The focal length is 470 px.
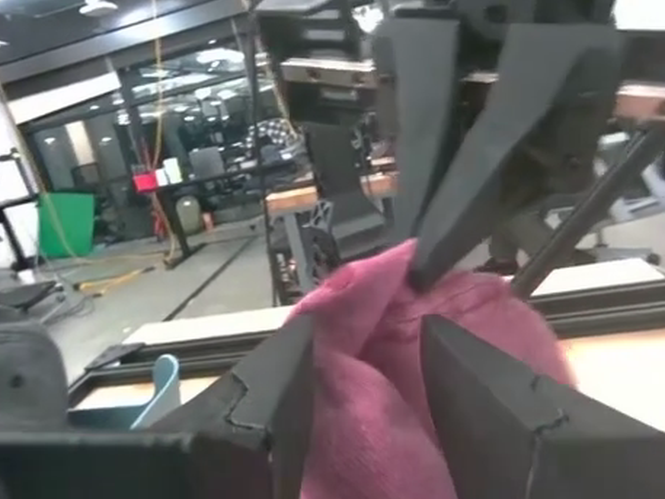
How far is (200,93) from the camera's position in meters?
4.56

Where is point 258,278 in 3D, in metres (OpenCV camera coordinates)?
(-0.558, 0.219, 3.533)

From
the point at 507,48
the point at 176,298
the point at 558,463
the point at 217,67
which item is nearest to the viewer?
the point at 558,463

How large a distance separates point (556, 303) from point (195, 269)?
3.89 meters

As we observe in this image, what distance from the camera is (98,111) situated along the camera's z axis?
4.72m

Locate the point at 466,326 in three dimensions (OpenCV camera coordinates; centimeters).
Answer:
(3.4, 2.0, 11.9)

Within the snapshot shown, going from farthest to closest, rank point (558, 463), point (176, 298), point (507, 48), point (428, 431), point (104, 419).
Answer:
point (176, 298)
point (104, 419)
point (507, 48)
point (428, 431)
point (558, 463)

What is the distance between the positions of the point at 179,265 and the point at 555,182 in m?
4.52

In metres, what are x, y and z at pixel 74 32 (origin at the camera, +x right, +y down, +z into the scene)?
(-2.492, -2.096, 4.506)

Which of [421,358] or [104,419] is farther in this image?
[104,419]

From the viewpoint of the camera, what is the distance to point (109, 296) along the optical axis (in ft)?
13.01

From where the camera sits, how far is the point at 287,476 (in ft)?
0.24

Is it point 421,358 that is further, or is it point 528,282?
point 528,282

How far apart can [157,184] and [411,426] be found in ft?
15.26

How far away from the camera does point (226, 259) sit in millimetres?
4223

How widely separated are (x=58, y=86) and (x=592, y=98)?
5586 mm

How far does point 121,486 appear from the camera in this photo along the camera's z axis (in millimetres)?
36

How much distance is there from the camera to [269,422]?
6.0 cm

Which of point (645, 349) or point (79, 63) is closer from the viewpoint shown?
point (645, 349)

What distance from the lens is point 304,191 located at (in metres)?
1.85

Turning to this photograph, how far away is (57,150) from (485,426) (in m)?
5.68

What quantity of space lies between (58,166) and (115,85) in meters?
1.08

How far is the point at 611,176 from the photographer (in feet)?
1.41
